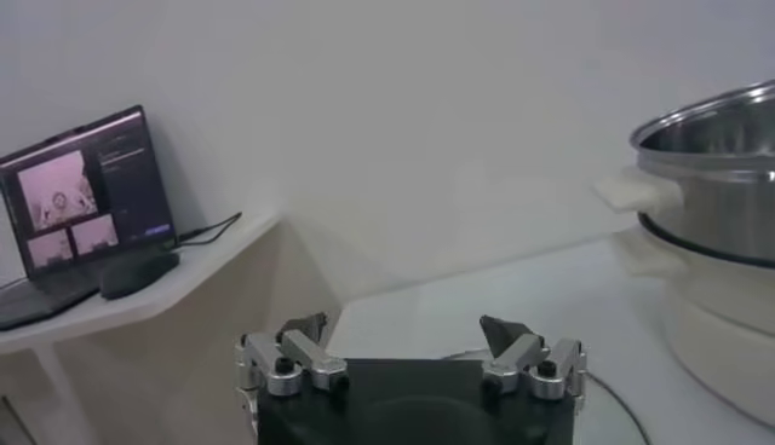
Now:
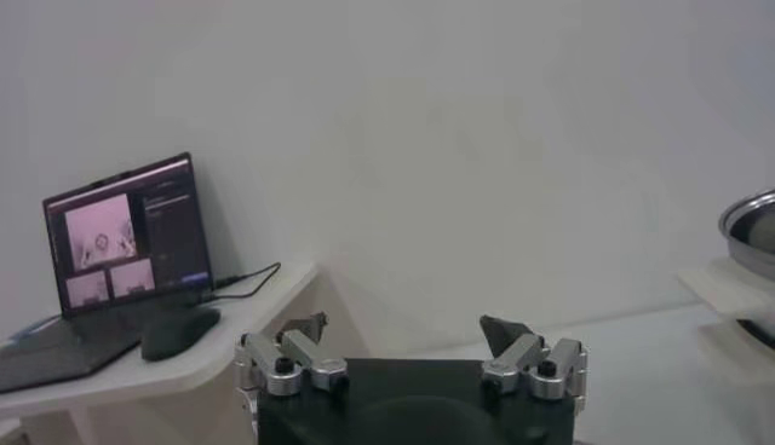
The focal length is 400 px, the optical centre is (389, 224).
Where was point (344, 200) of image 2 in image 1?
[300, 147]
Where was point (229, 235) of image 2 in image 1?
[189, 187]
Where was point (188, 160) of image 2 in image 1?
[141, 112]
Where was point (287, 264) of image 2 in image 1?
[248, 212]
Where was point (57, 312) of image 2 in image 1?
[21, 275]
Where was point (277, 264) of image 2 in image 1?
[239, 213]
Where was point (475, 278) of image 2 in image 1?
[430, 218]
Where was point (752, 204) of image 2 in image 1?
[662, 122]
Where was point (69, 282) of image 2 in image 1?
[30, 242]
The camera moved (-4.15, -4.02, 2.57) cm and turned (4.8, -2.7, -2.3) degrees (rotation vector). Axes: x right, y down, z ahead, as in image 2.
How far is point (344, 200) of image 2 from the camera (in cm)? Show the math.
In image 1: (300, 147)
Lens distortion: small
Without the rotation = (300, 147) rotated by (-4.8, 2.7, 2.3) degrees = (323, 179)
Parallax in x = 323 - 344 = -21 px
Pixels from centre = 323 - 389 = -66 px
Depth = (focal length * move right - pixels from centre * move ahead) / parallax = (400 * (-4.15) - (-66) * 2.57) / (-21) = (-1660 - (-169.62)) / (-21) = -1490.38 / (-21) = 71.0 cm
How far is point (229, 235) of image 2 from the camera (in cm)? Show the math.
In image 1: (189, 187)
Lens distortion: small
Without the rotation = (189, 187) rotated by (-4.8, 2.7, 2.3) degrees = (214, 214)
Parallax in y = 214 - 235 = -21 px
Pixels from centre = 214 - 224 = -10 px
Depth = (focal length * move down - pixels from centre * move ahead) / parallax = (400 * (-4.02) - (-10) * 2.57) / (-21) = (-1608 - (-25.7)) / (-21) = -1582.3 / (-21) = 75.3 cm
